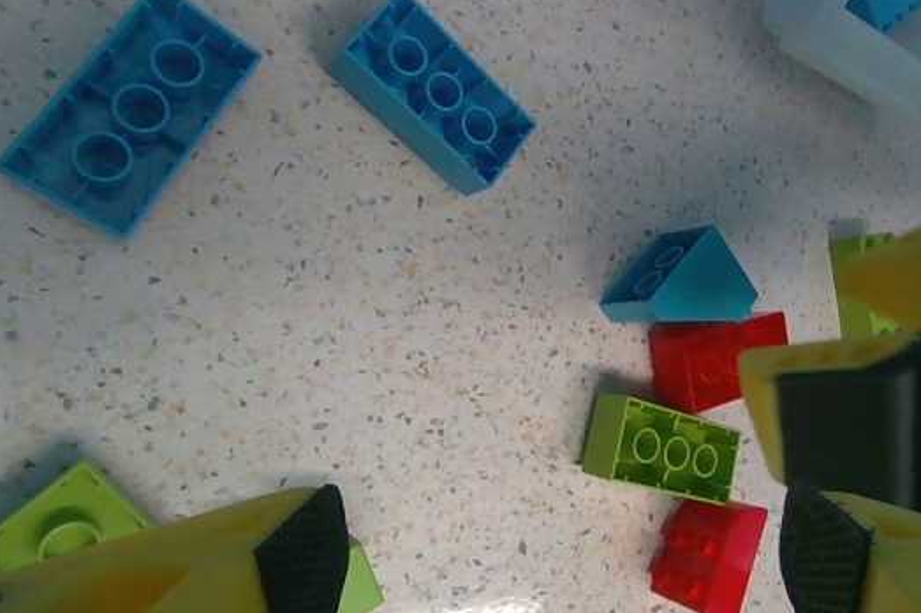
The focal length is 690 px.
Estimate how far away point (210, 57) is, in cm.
19.1
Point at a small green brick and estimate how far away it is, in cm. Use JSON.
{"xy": [645, 443], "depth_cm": 26.7}
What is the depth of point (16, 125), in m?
0.181
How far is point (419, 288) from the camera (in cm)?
23.9
